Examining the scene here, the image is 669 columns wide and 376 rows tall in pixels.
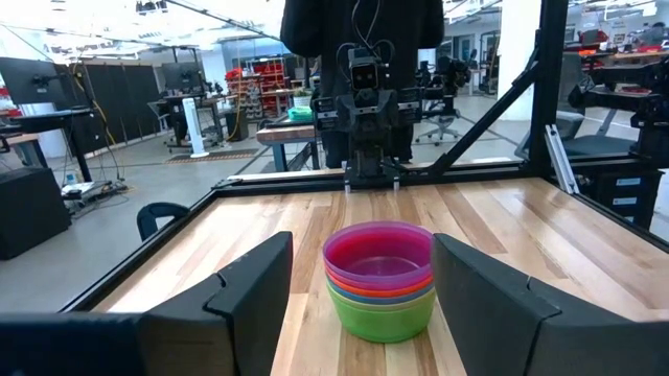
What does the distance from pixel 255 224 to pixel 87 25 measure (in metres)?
5.297

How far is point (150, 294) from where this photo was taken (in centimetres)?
44.4

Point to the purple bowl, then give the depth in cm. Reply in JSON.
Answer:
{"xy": [379, 251], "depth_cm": 39.3}

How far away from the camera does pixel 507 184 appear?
0.707m

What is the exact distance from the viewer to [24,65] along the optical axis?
3.263 metres

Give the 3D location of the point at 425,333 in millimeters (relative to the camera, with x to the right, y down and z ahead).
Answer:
(89, 142, 335)

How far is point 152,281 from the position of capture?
0.475 meters

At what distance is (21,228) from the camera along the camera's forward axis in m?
2.651

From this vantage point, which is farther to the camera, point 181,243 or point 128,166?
point 128,166

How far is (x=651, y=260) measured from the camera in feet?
1.355

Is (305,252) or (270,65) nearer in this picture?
(305,252)

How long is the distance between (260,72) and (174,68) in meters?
1.265

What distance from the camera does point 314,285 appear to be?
432mm

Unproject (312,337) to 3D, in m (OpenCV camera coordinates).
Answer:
(-0.025, 0.150, 0.344)

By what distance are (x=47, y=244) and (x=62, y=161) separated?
1497 mm

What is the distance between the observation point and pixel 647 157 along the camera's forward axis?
0.708 meters

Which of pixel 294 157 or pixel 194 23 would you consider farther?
pixel 194 23

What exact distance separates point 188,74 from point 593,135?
16.473ft
